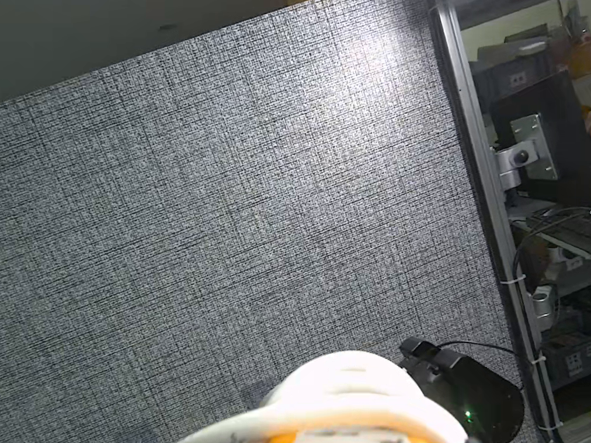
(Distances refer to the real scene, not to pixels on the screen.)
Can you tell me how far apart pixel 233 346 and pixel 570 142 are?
650mm

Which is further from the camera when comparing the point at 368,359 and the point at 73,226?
the point at 73,226

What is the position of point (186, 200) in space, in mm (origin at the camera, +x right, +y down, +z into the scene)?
(-181, -32, 705)

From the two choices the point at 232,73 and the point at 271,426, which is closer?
the point at 271,426

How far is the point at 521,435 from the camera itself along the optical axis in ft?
2.427

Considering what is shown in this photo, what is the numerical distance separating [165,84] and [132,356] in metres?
0.441

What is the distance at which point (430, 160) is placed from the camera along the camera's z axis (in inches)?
28.10

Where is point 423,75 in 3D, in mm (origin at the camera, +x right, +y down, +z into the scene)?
(240, -250, 705)

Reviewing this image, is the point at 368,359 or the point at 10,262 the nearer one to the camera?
the point at 368,359

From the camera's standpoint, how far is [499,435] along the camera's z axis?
0.393 metres

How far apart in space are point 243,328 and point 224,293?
69 millimetres

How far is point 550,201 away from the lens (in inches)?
25.41

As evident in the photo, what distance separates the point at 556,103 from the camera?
1.866ft

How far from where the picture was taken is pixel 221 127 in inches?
27.48

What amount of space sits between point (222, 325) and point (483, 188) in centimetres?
53.4

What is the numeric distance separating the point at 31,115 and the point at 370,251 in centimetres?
59.4

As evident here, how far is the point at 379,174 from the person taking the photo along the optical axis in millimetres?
712

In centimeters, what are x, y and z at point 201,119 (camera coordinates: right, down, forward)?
(-15.2, -15.9, 69.6)

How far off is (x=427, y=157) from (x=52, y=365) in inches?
29.20

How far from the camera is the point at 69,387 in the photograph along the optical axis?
72.0 cm

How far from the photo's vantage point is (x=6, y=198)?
69.8 cm
